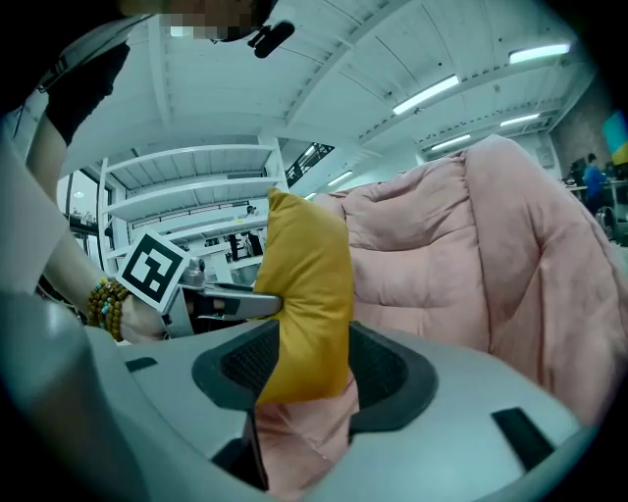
Operator: depth of pixel (338, 178)
Round it.
Robot: ~504 centimeters
Operator: Tell me the distance from the viewpoint to pixel (386, 159). Round it.
Robot: ~387 centimeters
Operator: Find the distance between pixel (322, 204) and pixel (397, 143). Round it.
Robot: ~476 centimeters
Operator: Determine whether pixel (400, 250) is positioned at a distance of less than 20 centimeters from the camera. True or false?
Robot: false
